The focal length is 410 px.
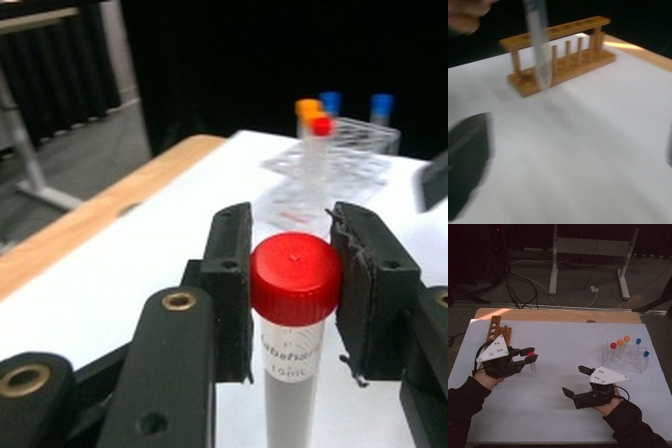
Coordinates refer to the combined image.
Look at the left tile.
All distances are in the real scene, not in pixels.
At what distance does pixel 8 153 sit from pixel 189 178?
2013 millimetres

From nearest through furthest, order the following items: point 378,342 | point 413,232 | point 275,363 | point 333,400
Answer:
point 378,342 → point 275,363 → point 333,400 → point 413,232

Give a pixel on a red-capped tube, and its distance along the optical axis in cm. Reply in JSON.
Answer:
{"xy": [291, 309], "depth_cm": 8.7}

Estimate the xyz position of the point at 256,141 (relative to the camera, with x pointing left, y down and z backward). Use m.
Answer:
(-0.053, -0.132, -0.643)

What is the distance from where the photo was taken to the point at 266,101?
1235 millimetres

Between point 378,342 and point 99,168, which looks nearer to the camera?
point 378,342

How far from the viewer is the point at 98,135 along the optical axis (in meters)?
2.411

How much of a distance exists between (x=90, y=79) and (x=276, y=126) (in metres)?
1.621

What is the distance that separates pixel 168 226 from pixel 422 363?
0.414 m

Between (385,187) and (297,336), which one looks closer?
(297,336)

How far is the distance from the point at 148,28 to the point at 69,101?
1.225m

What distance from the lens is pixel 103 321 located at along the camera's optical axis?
1.178ft

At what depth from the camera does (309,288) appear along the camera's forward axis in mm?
85

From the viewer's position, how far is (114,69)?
8.477ft

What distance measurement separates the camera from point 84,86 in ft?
8.037

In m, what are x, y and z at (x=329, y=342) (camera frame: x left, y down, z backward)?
(-0.084, 0.094, -0.316)

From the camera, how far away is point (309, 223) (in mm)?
434

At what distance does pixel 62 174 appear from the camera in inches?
79.92
